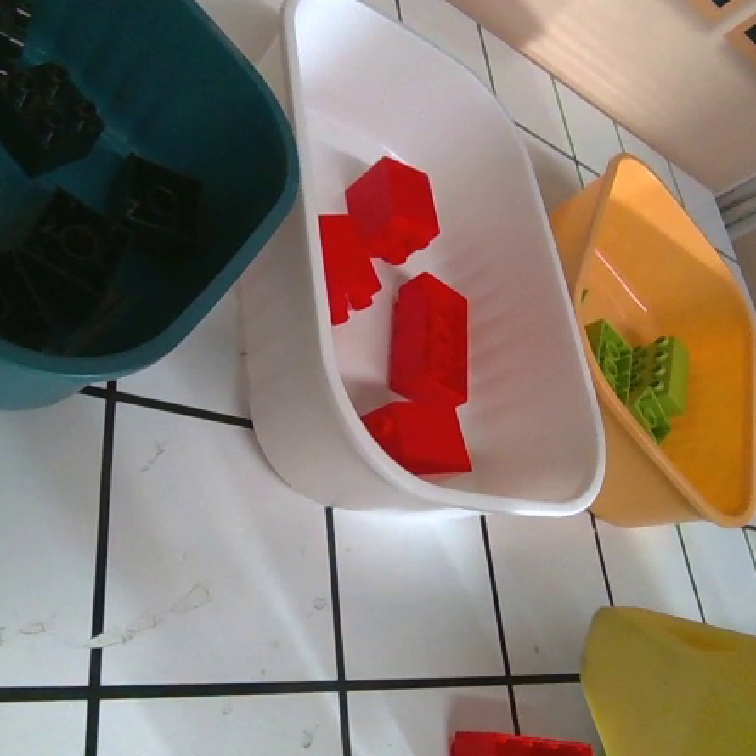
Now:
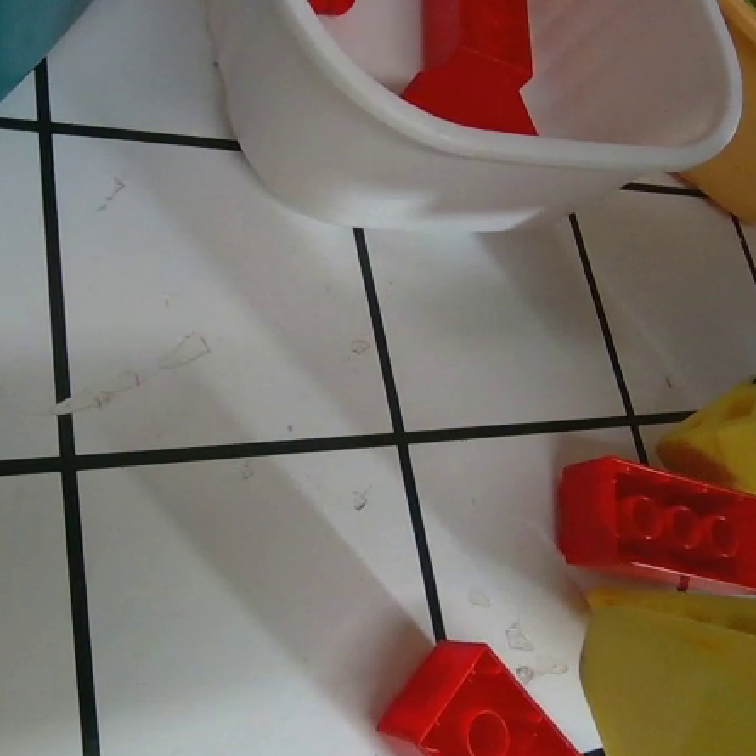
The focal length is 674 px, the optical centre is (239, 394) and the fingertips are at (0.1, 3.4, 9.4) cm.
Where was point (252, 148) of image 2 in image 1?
[262, 432]
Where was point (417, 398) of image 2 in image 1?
[356, 651]
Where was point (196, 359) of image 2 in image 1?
[200, 606]
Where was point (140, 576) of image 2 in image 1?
out of view
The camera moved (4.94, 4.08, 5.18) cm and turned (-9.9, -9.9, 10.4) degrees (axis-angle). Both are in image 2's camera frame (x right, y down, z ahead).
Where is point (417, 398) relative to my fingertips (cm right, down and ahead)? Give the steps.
In image 1: (356, 651)
Lens distortion: small
Corrected for the turn = (356, 651) rotated by (9.9, 9.9, -10.4) degrees = (507, 499)
Disparity in y = 499 − 398 = 101 px
Pixels from centre = 499 − 394 = 105 px
Depth = (focal length × move down − pixels from centre × move ahead) ÷ disparity = (674 × 4.08 − 105 × 5.18) ÷ 101 = (2749.92 − 543.9) ÷ 101 = 2206.02 ÷ 101 = 21.8 cm
Right of the camera = (x − centre x) × depth ÷ focal length = (417 − 239) × 21.8 ÷ 674 = 5.8 cm
Down from the camera = (y − centre y) × depth ÷ focal length = (398 − 394) × 21.8 ÷ 674 = 0.1 cm
Offset = (right, down, depth) − fingertips = (5.8, 0.1, 21.8) − (0.1, 3.4, 9.4) = (5.7, -3.3, 12.4) cm
If I closed now, would that point be between the fingertips? no
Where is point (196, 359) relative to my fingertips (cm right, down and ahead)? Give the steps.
In image 1: (200, 606)
Lens distortion: small
Corrected for the turn = (200, 606) rotated by (9.9, 9.9, -10.4) degrees = (343, 478)
Disparity in x = 343 − 196 = 147 px
Pixels from centre = 343 − 239 = 104 px
Depth = (focal length × move right − pixels from centre × move ahead) ÷ disparity = (674 × 4.94 − 104 × 5.18) ÷ 147 = (3329.56 − 538.72) ÷ 147 = 2790.84 ÷ 147 = 19.0 cm
Right of the camera = (x − centre x) × depth ÷ focal length = (196 − 239) × 19.0 ÷ 674 = -1.2 cm
Down from the camera = (y − centre y) × depth ÷ focal length = (359 − 394) × 19.0 ÷ 674 = -1.0 cm
Offset = (right, down, depth) − fingertips = (-1.2, -1.0, 19.0) − (0.1, 3.4, 9.4) = (-1.3, -4.4, 9.6) cm
If I closed now, would that point be between the fingertips? no
